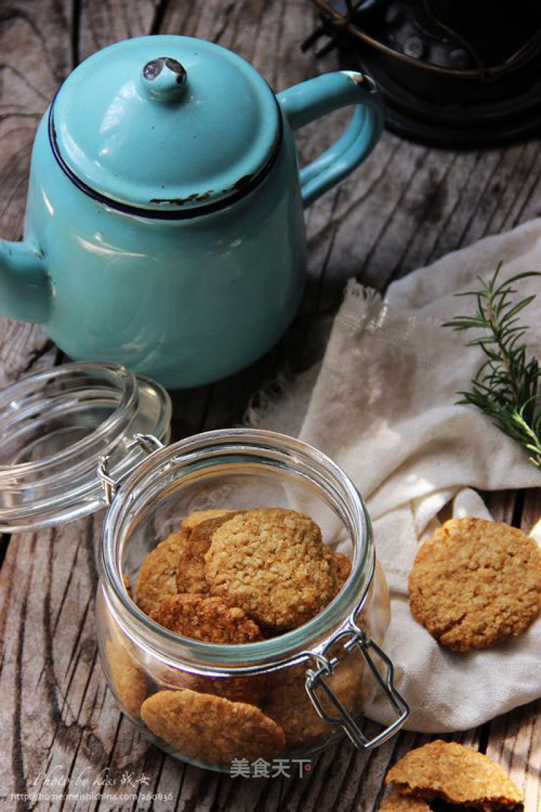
Let me know the length of the golden brown cookie at (211, 726).

approximately 5.8cm

Any idea how wide the teapot lid at (165, 126) is?

approximately 10.0cm

need width of the glass jar at (260, 672)

approximately 11.7cm

Teleop here, how wide is the stack of cookies at (235, 610) so I can set the jaws?

approximately 9.2cm

How wide should I open the fingers to get around the metal bail clasp at (383, 683)?

approximately 3.4cm

